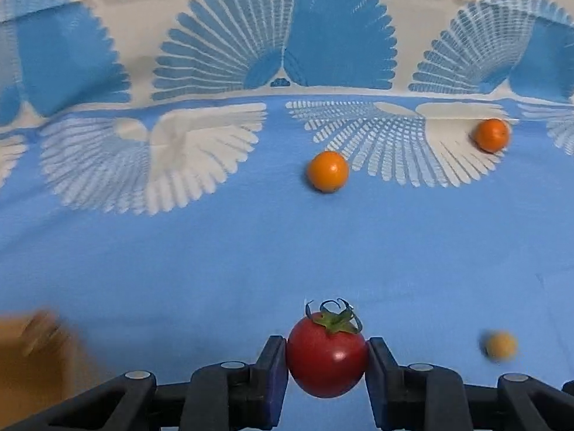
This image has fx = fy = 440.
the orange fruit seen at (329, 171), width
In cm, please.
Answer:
~3.8 cm.
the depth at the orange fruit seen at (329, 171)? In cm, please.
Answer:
~39.4 cm.
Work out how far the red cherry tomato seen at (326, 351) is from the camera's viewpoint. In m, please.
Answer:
~0.130 m.
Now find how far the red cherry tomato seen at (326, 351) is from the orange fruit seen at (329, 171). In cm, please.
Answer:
~28.2 cm.
